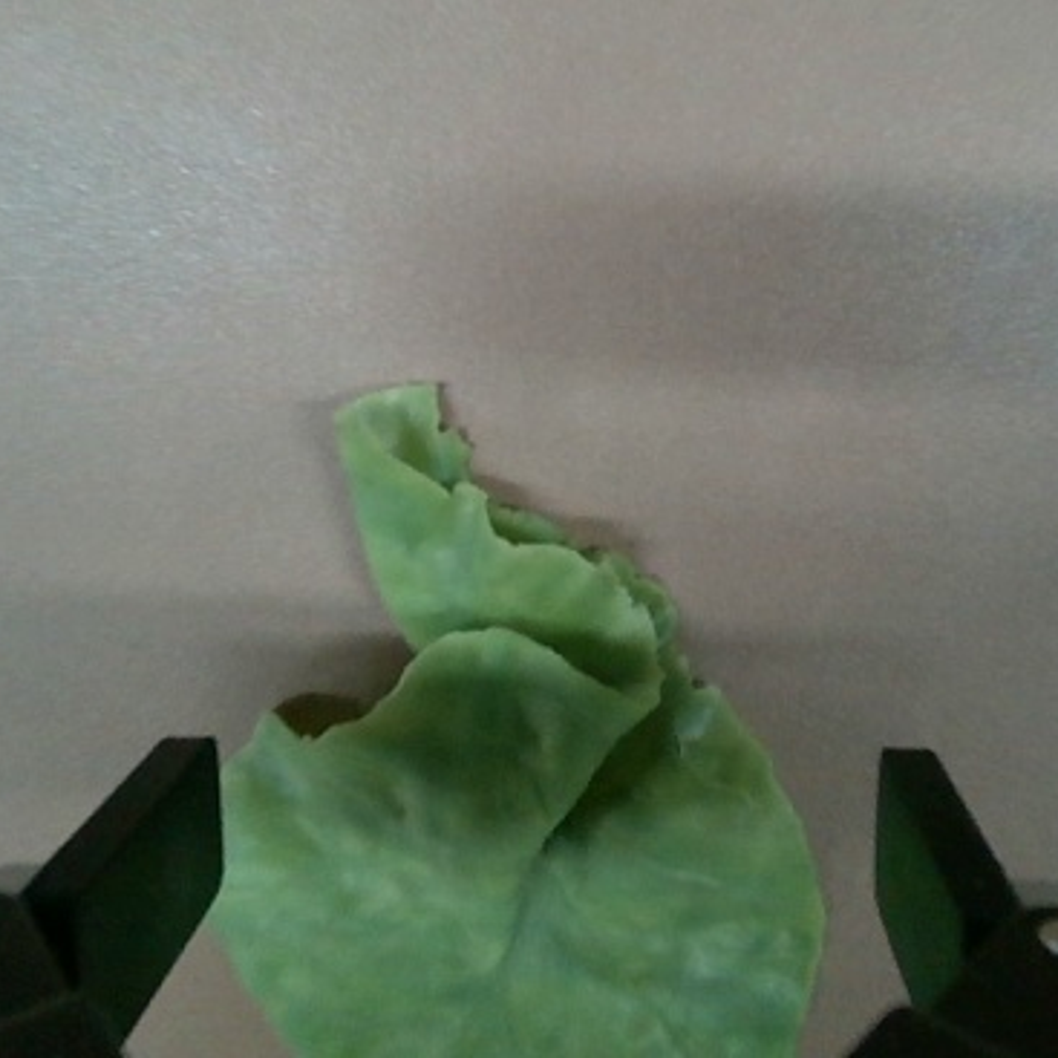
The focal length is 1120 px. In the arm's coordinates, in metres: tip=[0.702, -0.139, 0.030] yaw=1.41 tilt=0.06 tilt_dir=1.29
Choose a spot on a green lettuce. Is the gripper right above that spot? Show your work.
Green lettuce: at (543, 857)
Going straight down, the gripper lands at: (550, 766)
Offset right in the image ≈ -0.002 m
Offset up in the image ≈ -0.022 m
Image right, in the arm's axes = (cos(yaw), sin(yaw)) = (cos(1.41), sin(1.41)) = (0.160, 0.987)
Image up, in the arm's axes = (-sin(yaw), cos(yaw)) = (-0.987, 0.160)
Move = offset right * image right + offset up * image up = -0.002 * (0.160, 0.987) + (-0.022) * (-0.987, 0.160) = (0.021, -0.005) m
Target = tip + move = (0.702, -0.139) + (0.021, -0.005) = (0.723, -0.144) m
Length of the move = sqrt(0.021^2 + (-0.005)^2) = 0.022 m
Lined up (within 0.02 m)? 0.022 >= 0.02, so no
